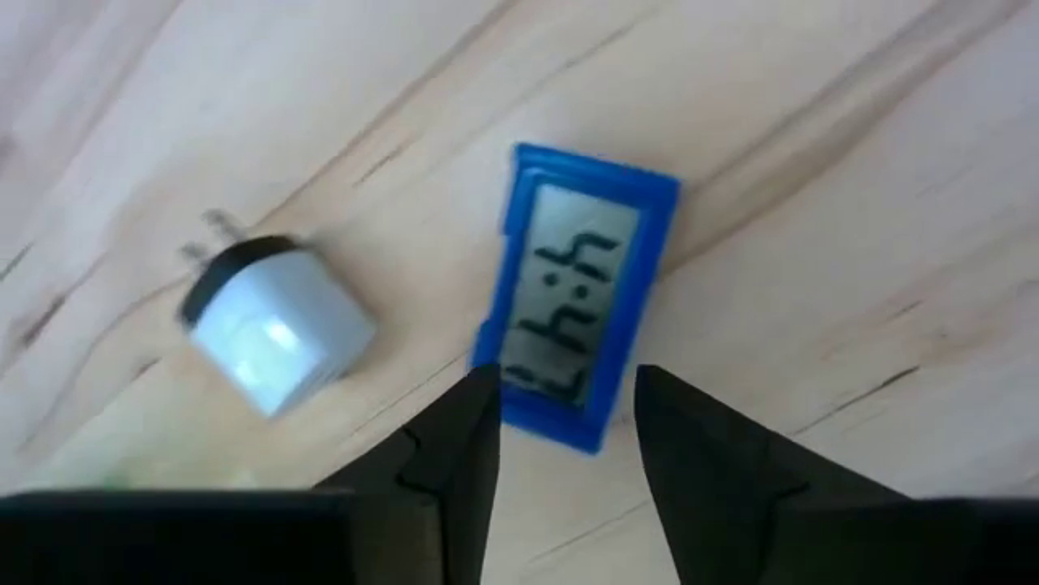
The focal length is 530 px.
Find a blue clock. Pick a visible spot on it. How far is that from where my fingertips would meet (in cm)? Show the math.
Where the fingertips would meet: pixel (572, 386), depth ≈ 10.9 cm
Blue clock: pixel (590, 212), depth ≈ 10.8 cm
Forward = object depth − fingertip depth = 10.8 − 10.9 = -0.1 cm
Right of the fingertips ≈ 0.3 cm
Down from the fingertips ≈ -3.6 cm
Straight-line distance = √(forward² + right² + down²) = √((-0.1)² + 0.3² + (-3.6)²) = 3.6 cm
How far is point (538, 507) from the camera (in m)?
0.140
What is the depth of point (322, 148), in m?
0.139
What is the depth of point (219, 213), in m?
0.151
